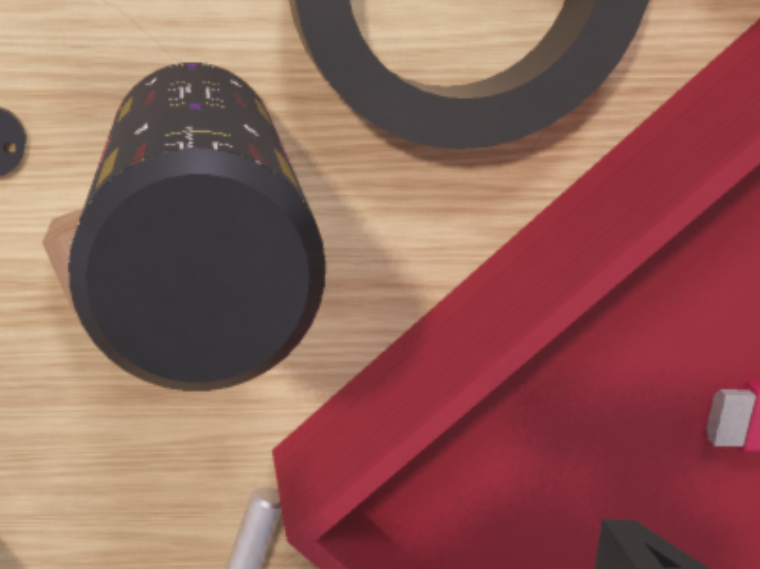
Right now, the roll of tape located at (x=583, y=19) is 23.0 cm from the gripper tips.
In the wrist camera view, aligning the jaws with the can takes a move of 0.7 cm to the left and 2.0 cm up.
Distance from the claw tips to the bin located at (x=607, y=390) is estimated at 27.0 cm.
